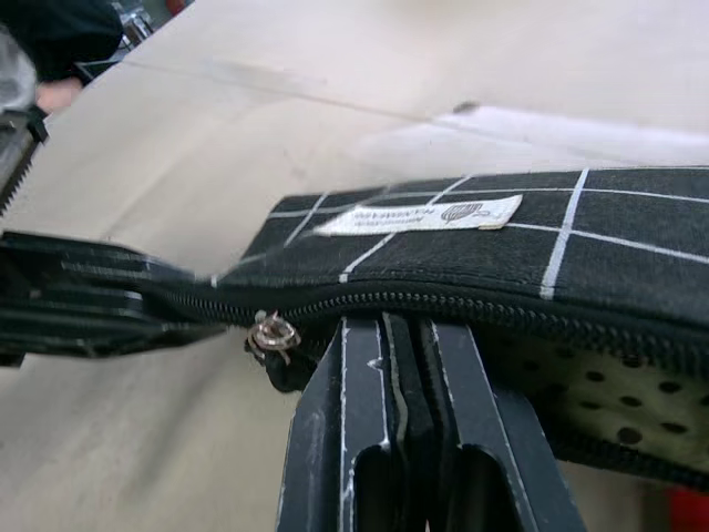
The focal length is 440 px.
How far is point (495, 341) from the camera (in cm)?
7.4
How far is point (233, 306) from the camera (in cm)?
11.2
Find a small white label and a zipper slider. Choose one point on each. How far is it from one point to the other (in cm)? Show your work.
Small white label: at (466, 215), depth ≈ 10.2 cm
Zipper slider: at (271, 333), depth ≈ 9.3 cm
Offset in the image plane ≈ 5.1 cm
Depth offset = 10.2 − 9.3 = 0.9 cm
Total distance = √(offset in the image plane² + depth offset²) = √(5.1² + 0.9²) = 5.2 cm
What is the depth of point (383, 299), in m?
0.077
